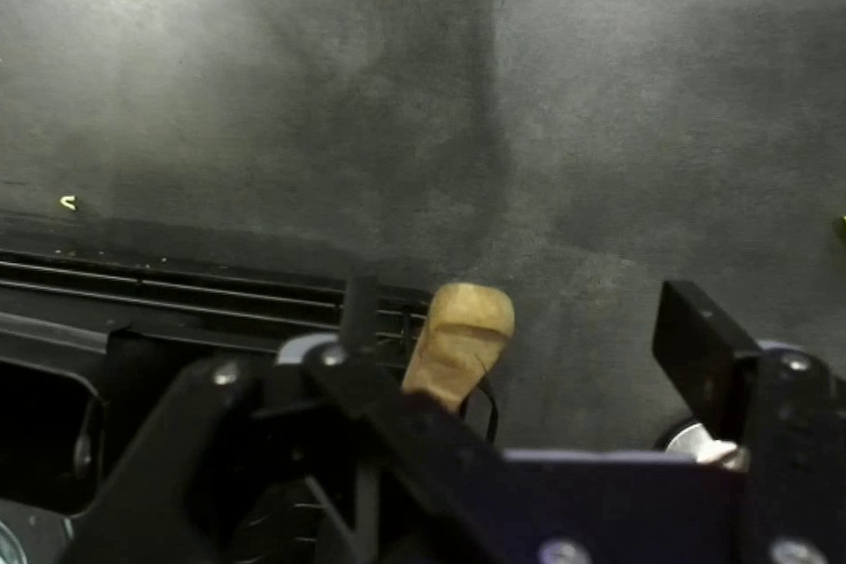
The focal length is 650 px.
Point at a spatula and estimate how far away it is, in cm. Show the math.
Position in the image: (462, 335)
Opposite edges: (422, 327), (498, 361)
Apparent size = sqrt((498 - 422)^2 + (361 - 327)^2) = 83 px
Physical size: about 2.8 cm
Distance = focal length * physical size / apparent size = 650 * 2.8 / 83 = 21.9 cm
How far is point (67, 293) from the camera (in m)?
0.313
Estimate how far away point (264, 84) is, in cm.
35.8
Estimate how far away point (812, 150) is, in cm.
36.1
